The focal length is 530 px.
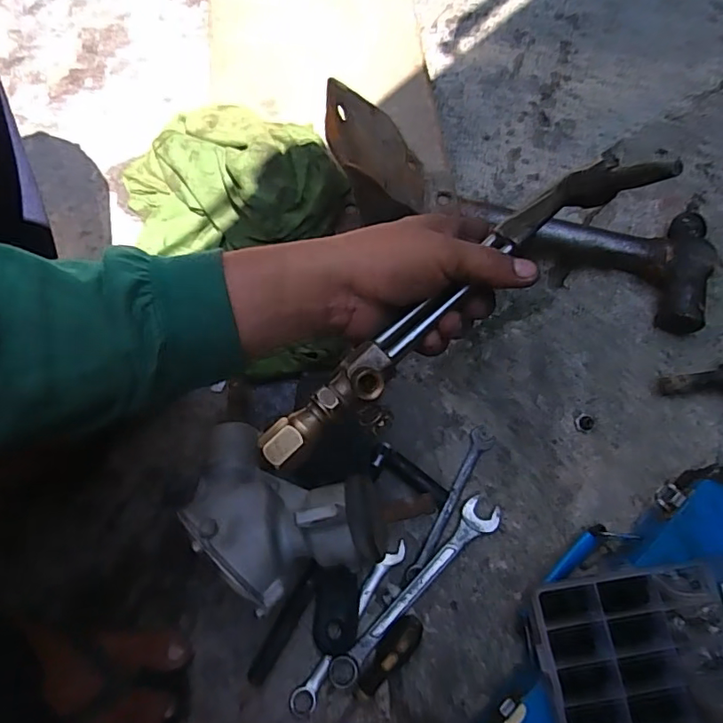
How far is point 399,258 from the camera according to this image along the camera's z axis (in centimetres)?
30.2

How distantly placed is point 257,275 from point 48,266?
4.18 inches

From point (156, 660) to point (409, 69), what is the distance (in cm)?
66.2

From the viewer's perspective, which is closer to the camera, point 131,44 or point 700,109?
point 700,109

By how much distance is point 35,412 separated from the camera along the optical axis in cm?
27.4

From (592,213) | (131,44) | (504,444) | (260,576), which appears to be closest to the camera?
(260,576)

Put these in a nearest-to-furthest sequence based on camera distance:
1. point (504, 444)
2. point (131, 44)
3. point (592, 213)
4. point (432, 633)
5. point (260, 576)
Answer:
point (260, 576) → point (432, 633) → point (504, 444) → point (592, 213) → point (131, 44)

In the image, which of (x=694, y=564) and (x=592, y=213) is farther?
(x=592, y=213)

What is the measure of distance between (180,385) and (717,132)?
638 millimetres

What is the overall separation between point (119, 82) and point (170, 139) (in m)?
0.218

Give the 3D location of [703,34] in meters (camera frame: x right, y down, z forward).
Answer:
(0.453, -0.433, 0.705)

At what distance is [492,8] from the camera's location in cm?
72.7

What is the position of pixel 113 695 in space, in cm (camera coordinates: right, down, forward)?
(-20.0, 26.9, 42.9)

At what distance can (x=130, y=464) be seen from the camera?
521 millimetres

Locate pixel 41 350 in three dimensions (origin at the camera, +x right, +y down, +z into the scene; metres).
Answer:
(-0.162, -0.006, 0.271)

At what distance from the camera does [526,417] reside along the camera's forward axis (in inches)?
20.48

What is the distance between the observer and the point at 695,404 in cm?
51.5

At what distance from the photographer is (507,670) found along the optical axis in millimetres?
443

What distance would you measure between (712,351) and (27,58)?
2.988 feet

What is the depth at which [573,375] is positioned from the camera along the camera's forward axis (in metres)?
0.520

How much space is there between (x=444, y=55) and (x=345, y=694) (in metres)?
0.740

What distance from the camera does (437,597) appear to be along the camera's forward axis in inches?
18.88

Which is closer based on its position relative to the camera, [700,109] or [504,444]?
[504,444]
